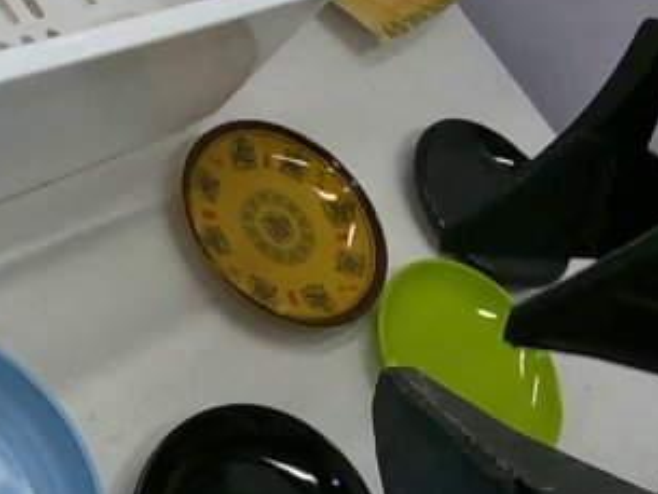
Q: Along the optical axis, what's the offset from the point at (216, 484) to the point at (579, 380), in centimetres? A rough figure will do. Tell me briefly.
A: Approximately 23 centimetres.
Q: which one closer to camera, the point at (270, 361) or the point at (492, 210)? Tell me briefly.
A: Pretty sure it's the point at (492, 210).
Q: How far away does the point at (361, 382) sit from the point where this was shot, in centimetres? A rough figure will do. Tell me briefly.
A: 53 centimetres or so.
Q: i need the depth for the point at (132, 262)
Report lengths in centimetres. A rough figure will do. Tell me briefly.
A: I'd estimate 47 centimetres.
